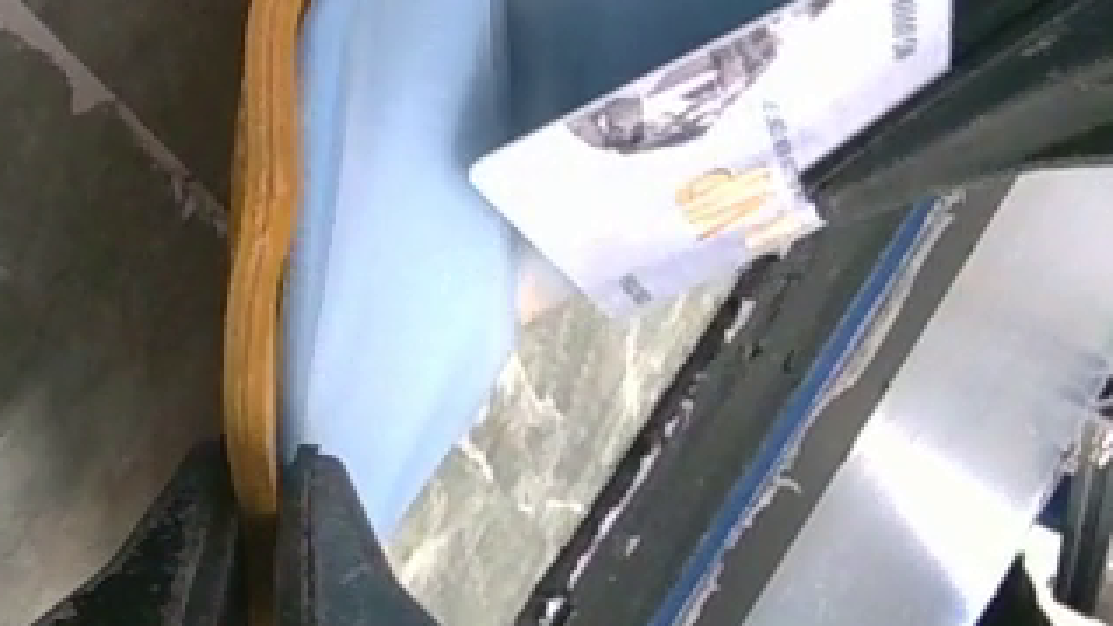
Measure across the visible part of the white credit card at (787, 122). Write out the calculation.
Physical size ~ 5.4 cm
Opposite edges: (536, 248), (946, 43)
Size in the image = sqrt((946 - 536)**2 + (248 - 43)**2) = 458 px
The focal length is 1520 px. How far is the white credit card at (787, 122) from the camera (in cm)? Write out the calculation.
Depth = focal length * physical size / size in the image = 1520 * 5.4 / 458 = 17.9 cm
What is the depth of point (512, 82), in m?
0.17
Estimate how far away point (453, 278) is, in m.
0.18
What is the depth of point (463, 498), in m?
0.24
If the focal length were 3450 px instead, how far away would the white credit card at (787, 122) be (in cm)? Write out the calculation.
Depth = focal length * physical size / size in the image = 3450 * 5.4 / 458 = 40.7 cm
